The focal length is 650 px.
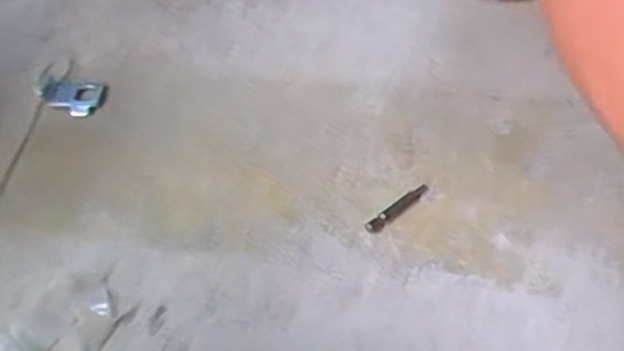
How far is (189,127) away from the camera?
0.436 meters

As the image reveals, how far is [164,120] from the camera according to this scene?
0.439 meters

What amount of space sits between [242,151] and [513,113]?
18.9 cm

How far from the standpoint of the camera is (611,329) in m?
0.352

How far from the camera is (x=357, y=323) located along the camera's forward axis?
0.350 m

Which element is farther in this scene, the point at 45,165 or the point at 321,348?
the point at 45,165

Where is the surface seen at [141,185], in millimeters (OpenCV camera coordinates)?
(-104, 6, 398)

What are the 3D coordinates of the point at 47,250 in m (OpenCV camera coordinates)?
(-0.151, 0.043, 0.373)

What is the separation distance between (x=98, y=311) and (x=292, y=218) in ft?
0.396

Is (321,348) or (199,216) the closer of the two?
(321,348)

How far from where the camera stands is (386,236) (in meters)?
0.384

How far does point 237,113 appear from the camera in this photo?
17.50 inches

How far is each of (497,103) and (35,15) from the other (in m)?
0.360

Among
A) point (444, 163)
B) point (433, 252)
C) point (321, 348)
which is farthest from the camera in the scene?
point (444, 163)

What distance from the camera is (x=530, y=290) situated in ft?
1.199

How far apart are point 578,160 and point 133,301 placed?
291 millimetres

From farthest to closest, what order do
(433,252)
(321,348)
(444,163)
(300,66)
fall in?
(300,66), (444,163), (433,252), (321,348)

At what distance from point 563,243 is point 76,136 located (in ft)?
1.021

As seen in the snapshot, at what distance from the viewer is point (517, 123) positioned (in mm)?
449

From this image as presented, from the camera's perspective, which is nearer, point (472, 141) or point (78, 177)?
point (78, 177)

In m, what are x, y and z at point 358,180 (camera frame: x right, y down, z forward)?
(0.029, 0.003, 0.408)

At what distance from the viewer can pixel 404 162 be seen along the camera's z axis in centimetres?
41.9
